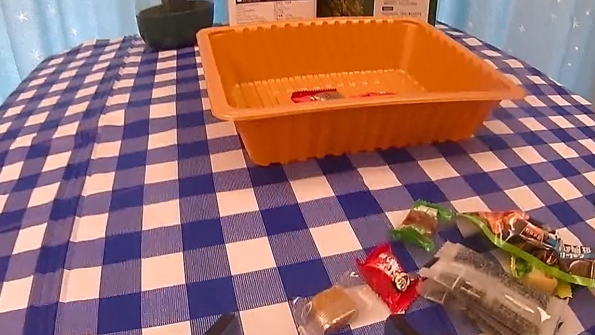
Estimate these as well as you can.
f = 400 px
[request] To move the brown caramel onto the spot of the green-wrapped candy at pixel x=420, y=223 by the shortest path, which way does it go in the image, left or right?
[reply] right
[request] If you counted objects on each side of the photo's vertical midline, which side's count, left or right, would include the green-wrapped candy at pixel x=420, y=223?
[reply] right
[request] Is the red candy at pixel x=388, y=278 neither right of the centre nor in the exact middle of the photo?
[reply] no
[request] If this image were projected onto a thin screen and watched from behind the screen, would the green-edged cookie packet at pixel x=535, y=244 appear to the left or right of the red candy at pixel x=388, y=278?
[reply] left
[request] Suppose the green-edged cookie packet at pixel x=535, y=244 and the brown caramel swapped positions. From the camera's view, which side of the brown caramel would the green-edged cookie packet at pixel x=535, y=244 sit on, right or left?
[reply] left
